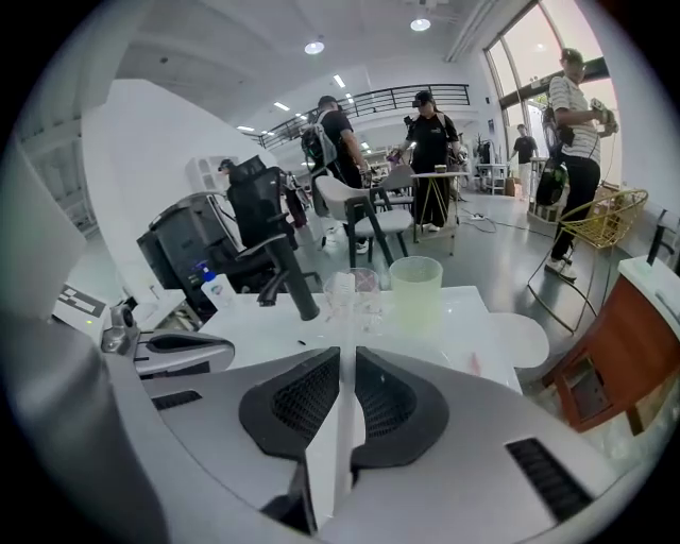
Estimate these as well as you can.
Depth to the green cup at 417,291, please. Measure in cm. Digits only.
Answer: 20.2
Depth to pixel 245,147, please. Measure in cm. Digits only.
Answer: 257.5
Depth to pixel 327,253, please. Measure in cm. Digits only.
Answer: 185.9
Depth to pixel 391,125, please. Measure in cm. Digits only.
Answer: 374.2
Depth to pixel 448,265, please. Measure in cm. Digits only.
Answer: 111.5
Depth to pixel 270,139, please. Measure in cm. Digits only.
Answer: 420.5
